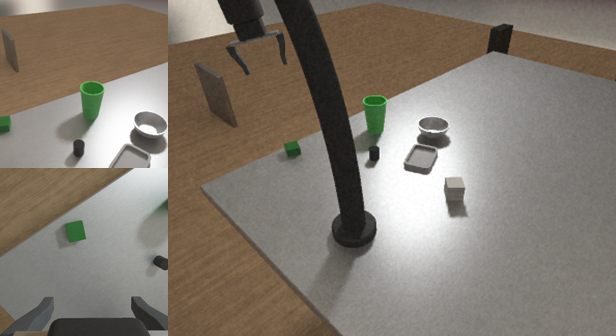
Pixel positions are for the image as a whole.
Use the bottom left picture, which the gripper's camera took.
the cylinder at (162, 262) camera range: 0.43 metres
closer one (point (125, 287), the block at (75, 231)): the block at (75, 231)
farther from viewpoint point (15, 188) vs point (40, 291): point (15, 188)
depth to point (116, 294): 0.46 metres
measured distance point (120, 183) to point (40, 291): 0.30 metres
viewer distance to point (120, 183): 0.40 metres
